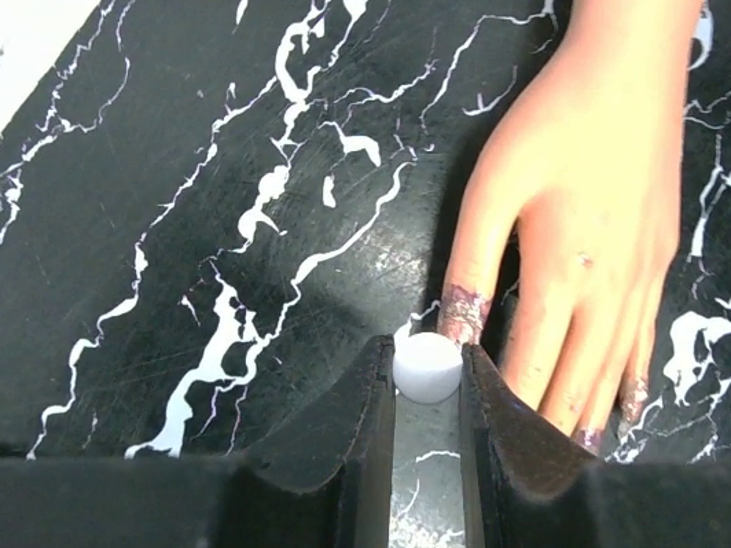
> Along the camera's optical axis, how much farther is pixel [109, 198] than the white cap at [428, 367], in m? Tell me briefly.
0.082 meters more distance.
> Along the camera's optical axis, how much farther is pixel [406, 84] than pixel [32, 512], in m? Tell me briefly.
0.185 meters more distance.
> Of pixel [625, 452] and the nails at [465, 311], which has the smaller depth? Tell me briefly.
The nails at [465, 311], I think.
> Tell me if the desk at [139, 157] is nearer to the camera than 0.1 meters.
No.
